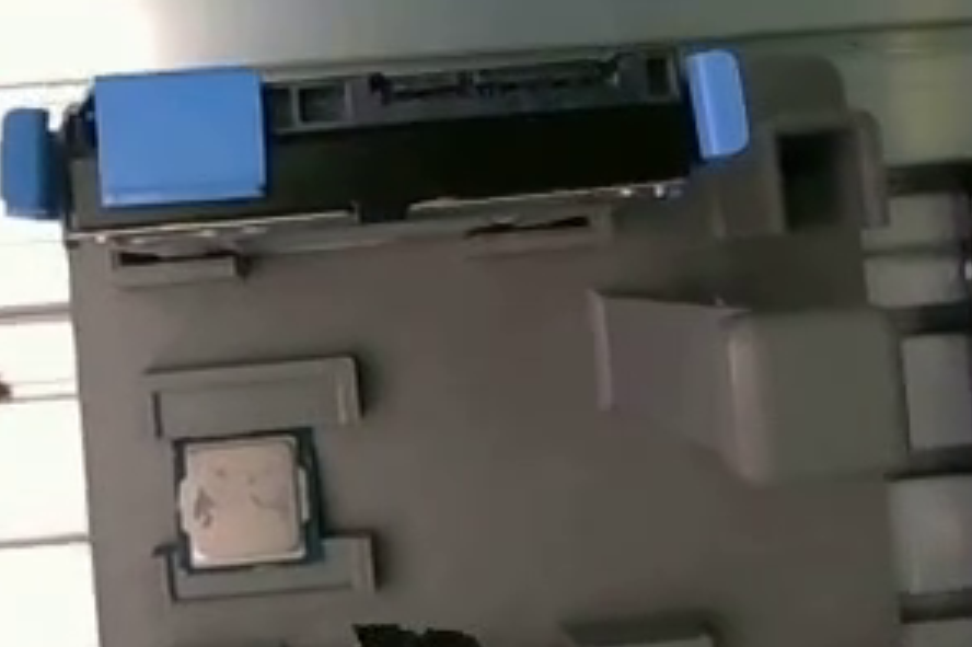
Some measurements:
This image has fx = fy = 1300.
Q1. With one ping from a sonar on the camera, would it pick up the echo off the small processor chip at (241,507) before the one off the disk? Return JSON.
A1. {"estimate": "no"}

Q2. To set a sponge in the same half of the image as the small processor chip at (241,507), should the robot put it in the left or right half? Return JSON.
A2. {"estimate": "left"}

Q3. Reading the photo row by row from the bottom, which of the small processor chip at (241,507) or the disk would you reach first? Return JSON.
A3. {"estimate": "the small processor chip"}

